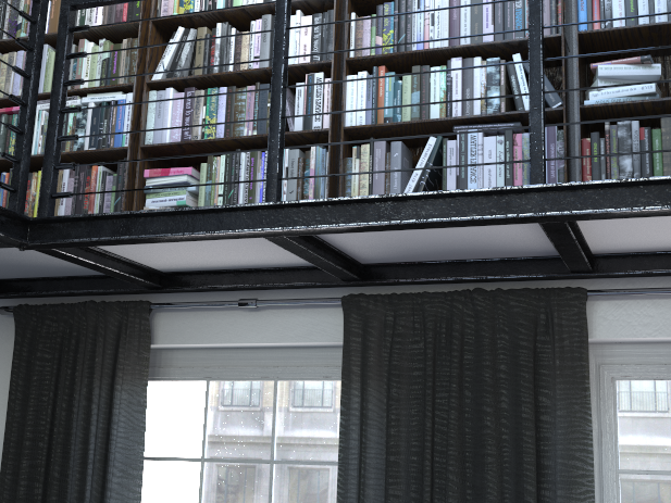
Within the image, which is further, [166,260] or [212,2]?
[212,2]

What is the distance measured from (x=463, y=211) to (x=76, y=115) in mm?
2124

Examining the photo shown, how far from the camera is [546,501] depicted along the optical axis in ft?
11.1

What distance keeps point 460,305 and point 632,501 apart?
36.8 inches

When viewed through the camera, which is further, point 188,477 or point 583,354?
point 188,477

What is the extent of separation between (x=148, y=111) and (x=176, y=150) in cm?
21

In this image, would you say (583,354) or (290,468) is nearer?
(583,354)

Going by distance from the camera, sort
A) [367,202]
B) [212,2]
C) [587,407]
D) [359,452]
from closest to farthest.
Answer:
[367,202], [587,407], [359,452], [212,2]

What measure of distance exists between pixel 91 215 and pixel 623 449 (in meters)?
2.07

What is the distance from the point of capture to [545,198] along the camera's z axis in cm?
272

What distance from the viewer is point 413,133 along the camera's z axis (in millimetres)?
3727

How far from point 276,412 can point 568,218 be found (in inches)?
69.3

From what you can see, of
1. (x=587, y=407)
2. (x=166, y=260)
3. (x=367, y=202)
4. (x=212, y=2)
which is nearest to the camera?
(x=367, y=202)

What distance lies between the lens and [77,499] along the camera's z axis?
396 centimetres

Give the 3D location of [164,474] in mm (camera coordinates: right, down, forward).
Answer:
(-725, 948, 4148)

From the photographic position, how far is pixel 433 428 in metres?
3.53

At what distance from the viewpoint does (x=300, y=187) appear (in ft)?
12.3

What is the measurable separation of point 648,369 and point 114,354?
84.5 inches

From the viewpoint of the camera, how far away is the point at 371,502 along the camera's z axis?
3535 millimetres

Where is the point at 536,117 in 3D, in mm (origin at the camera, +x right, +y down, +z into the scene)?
(584, -388, 2772)

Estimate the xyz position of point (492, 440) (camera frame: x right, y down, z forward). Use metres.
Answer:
(0.56, 0.67, 3.42)

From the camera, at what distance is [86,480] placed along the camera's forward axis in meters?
4.00

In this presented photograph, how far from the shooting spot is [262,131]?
3.88 m
